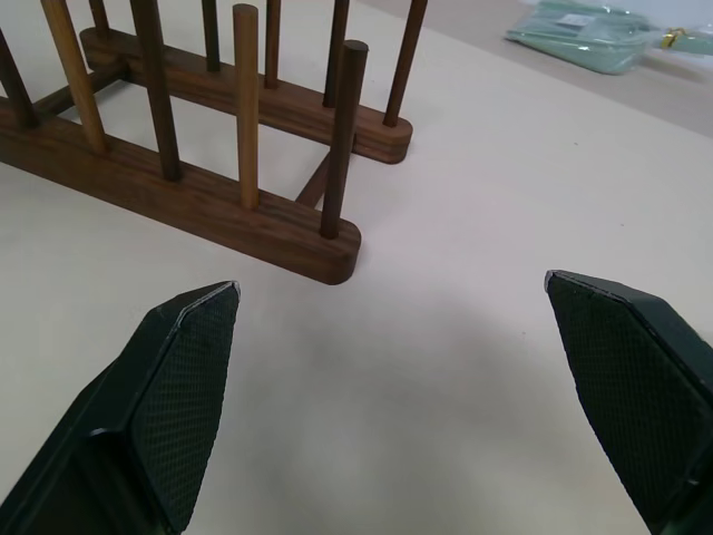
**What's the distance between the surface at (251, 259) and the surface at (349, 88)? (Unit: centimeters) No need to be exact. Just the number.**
8

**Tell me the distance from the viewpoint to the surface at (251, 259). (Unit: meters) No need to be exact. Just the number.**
0.19

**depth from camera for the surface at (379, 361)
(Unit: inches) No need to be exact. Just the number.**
6

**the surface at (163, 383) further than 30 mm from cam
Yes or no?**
yes

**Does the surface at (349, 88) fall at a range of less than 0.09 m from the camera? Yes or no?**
no

